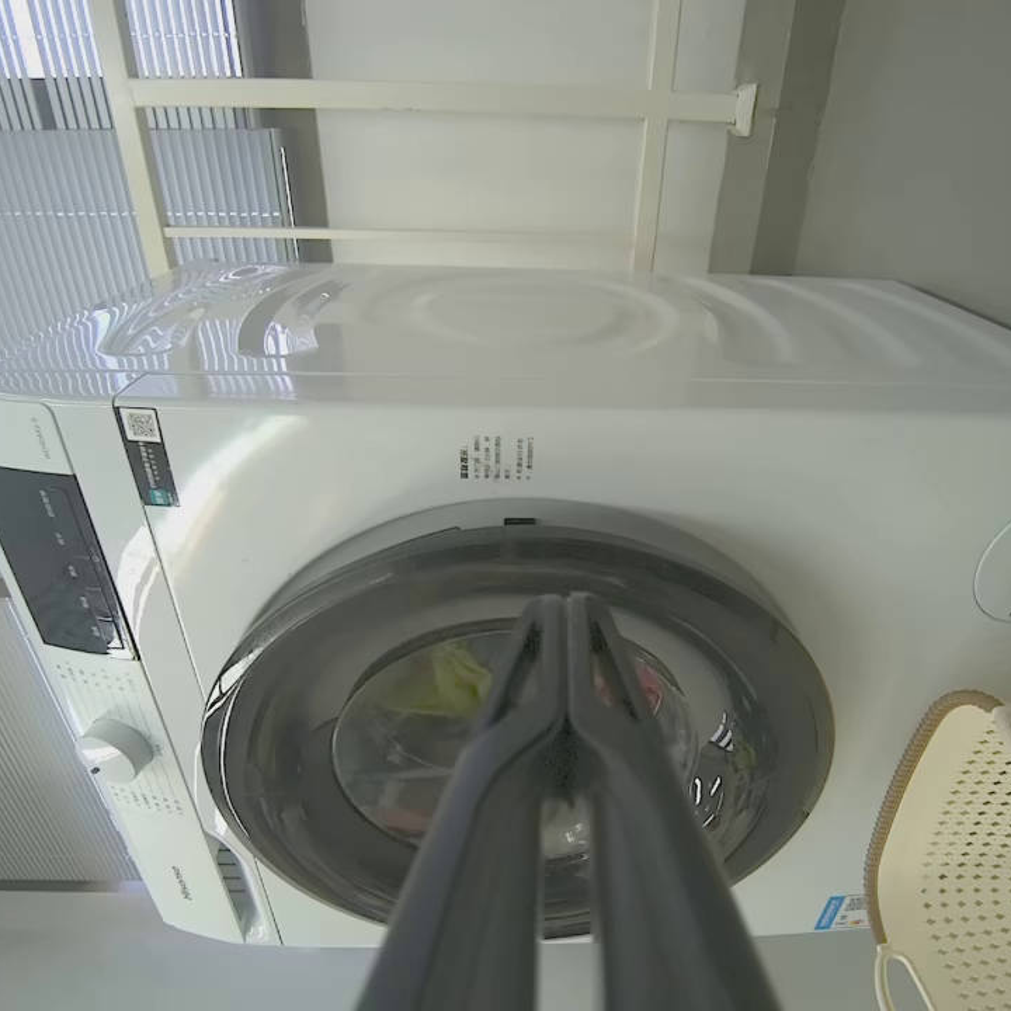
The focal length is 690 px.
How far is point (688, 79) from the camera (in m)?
0.985
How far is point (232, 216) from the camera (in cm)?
103.7
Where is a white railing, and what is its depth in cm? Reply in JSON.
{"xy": [653, 103], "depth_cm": 97.2}
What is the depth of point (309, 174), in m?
1.025
